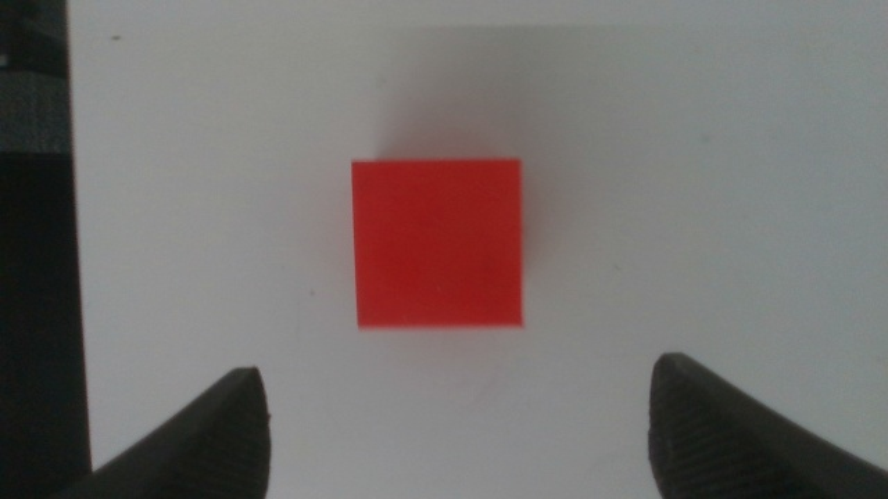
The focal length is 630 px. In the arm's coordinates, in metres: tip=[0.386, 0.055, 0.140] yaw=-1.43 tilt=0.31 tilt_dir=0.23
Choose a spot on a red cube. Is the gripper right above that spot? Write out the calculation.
Red cube: pixel (439, 243)
Spot straight below the gripper: (469, 336)
Error right in the image ≈ -0.007 m
Error up in the image ≈ 0.027 m
Image right, in the arm's axes = (cos(yaw), sin(yaw)) = (cos(-1.43), sin(-1.43)) = (0.140, -0.990)
Image up, in the arm's axes = (-sin(yaw), cos(yaw)) = (0.990, 0.140)
Move = error right × image right + error up × image up = -0.007 × (0.140, -0.990) + 0.027 × (0.990, 0.140) = (0.026, 0.011) m
Goal = tip + move = (0.386, 0.055) + (0.026, 0.011) = (0.412, 0.066) m
Distance to move = √(0.026² + 0.011²) = 0.028 m
Lined up (within 0.02 m)? 0.028 ≥ 0.02, so no
